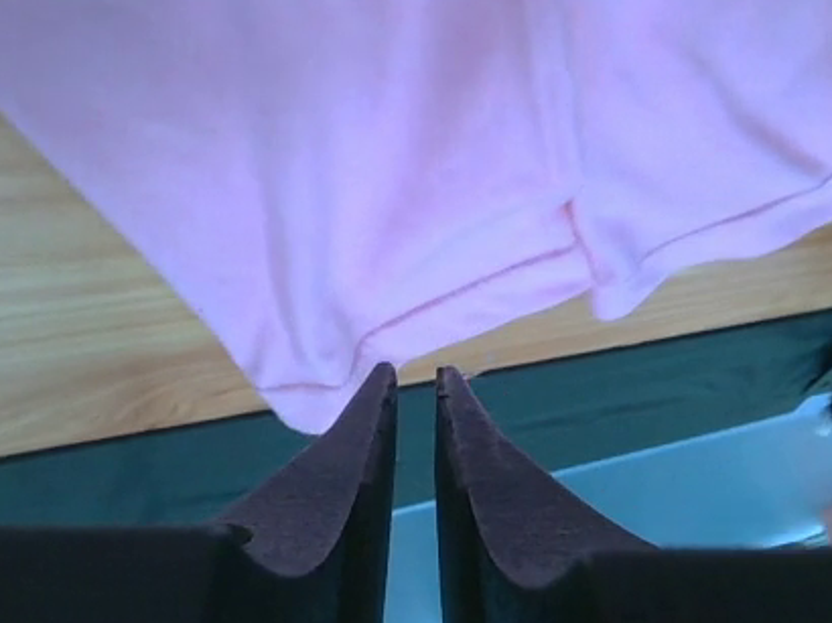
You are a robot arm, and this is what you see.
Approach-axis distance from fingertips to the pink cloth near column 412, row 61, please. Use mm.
72 mm or so.
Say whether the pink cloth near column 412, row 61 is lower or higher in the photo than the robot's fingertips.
In the photo, the pink cloth near column 412, row 61 appears higher than the robot's fingertips.
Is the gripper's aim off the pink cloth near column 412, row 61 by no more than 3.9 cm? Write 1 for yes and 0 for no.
1
